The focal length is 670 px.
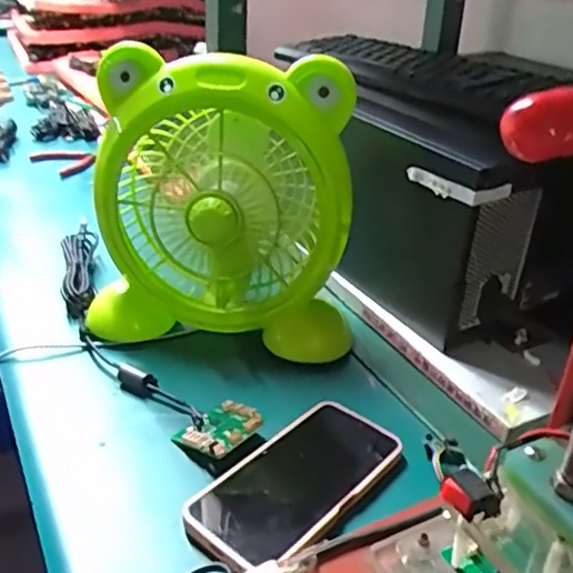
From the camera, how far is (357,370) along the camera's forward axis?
64.5cm

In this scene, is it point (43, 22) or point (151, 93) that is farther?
point (43, 22)

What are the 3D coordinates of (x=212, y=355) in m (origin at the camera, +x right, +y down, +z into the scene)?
(-0.072, 0.067, 0.647)

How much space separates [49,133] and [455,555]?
1102mm

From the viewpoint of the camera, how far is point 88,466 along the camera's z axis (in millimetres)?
526

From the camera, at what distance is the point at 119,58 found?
575 millimetres

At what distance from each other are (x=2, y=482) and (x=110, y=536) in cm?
104.1

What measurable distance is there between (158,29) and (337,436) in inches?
61.04

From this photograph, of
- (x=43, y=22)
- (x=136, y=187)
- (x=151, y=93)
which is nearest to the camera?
(x=151, y=93)

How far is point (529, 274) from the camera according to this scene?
65.6 centimetres

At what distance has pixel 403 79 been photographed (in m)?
0.714

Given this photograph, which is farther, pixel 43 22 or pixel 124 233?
pixel 43 22

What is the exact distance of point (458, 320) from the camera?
61.8 centimetres

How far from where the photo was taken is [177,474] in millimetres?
506

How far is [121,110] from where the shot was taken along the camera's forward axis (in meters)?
0.579

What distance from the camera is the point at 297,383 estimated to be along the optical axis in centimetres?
63.2

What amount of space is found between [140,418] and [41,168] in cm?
67.0

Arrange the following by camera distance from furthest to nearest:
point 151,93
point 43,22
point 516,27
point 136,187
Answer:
point 43,22, point 516,27, point 136,187, point 151,93

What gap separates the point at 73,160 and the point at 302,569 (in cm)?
90.2

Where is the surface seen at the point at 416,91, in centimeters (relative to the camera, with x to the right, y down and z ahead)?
(14.2, -21.3, 72.7)

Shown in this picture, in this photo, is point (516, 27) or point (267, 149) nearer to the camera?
point (267, 149)

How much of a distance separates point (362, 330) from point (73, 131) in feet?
2.474

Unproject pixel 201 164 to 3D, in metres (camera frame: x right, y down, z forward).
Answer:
(-0.090, -0.129, 0.703)
